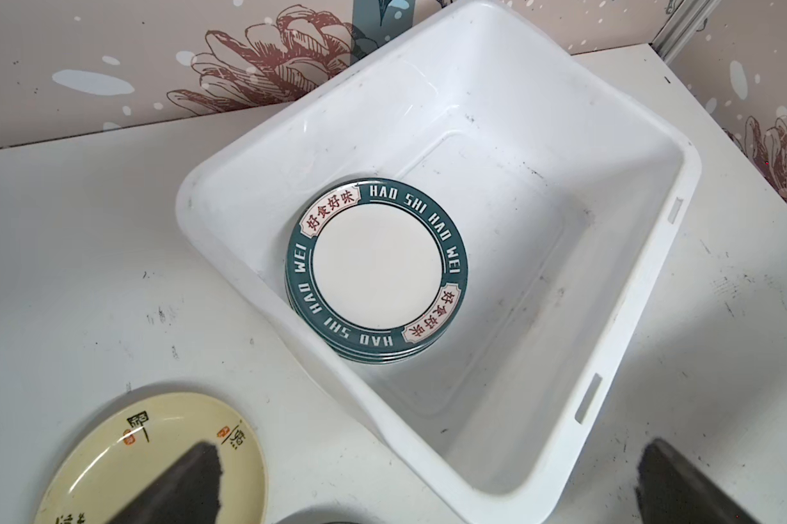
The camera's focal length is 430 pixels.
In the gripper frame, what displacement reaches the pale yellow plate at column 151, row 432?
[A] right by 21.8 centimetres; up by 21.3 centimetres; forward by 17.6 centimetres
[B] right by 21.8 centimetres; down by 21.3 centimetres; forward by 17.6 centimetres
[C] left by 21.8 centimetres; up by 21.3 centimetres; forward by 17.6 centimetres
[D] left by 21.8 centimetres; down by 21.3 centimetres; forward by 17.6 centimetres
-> D
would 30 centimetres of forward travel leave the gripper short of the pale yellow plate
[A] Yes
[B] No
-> B
